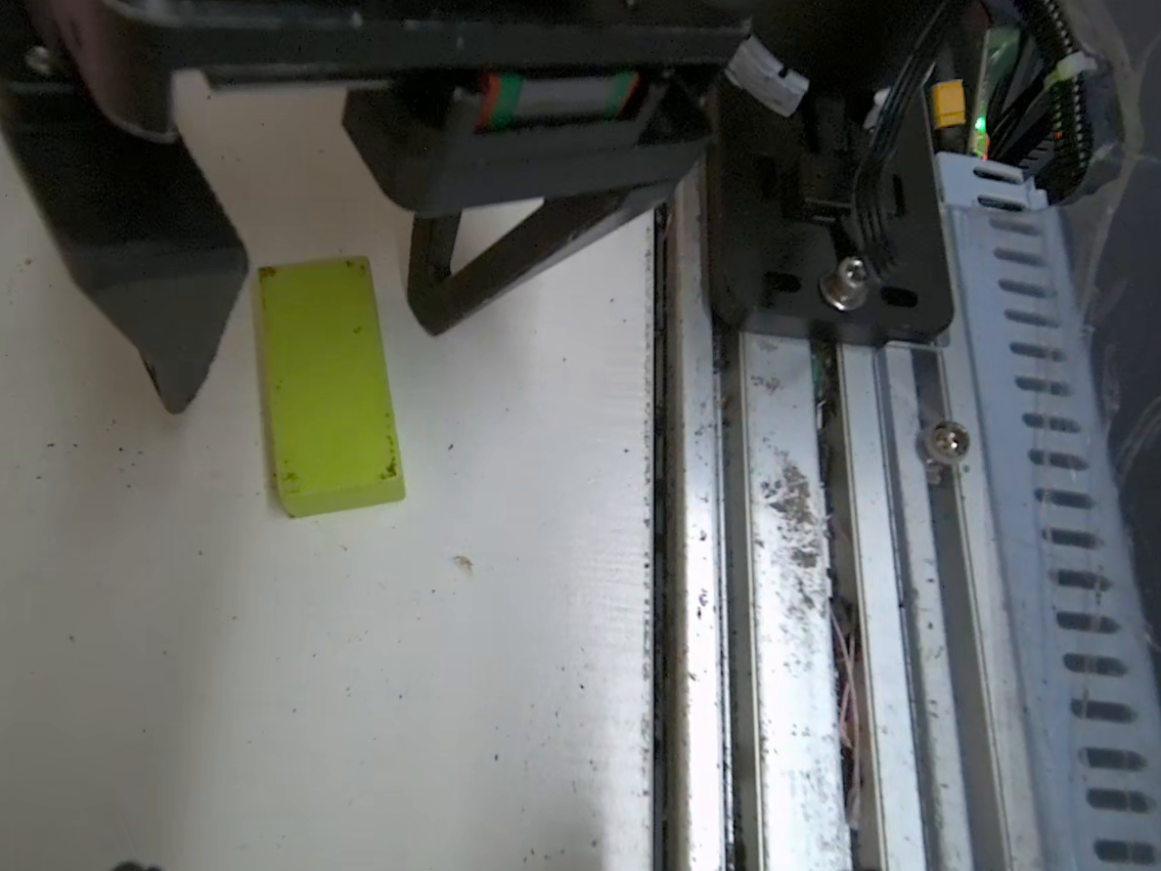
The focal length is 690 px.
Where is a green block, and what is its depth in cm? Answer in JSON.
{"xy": [331, 420], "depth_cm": 16.5}
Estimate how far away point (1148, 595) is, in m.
0.184
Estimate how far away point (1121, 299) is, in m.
0.212
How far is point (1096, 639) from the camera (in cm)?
17.9
